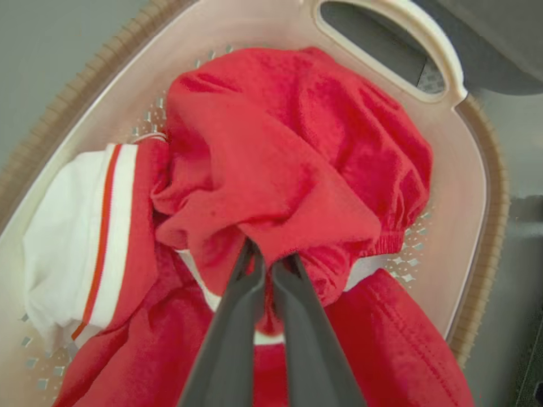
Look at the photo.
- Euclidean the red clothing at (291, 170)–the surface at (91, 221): 10 centimetres.
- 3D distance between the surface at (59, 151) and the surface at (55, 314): 9 centimetres.
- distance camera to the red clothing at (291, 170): 13 centimetres.
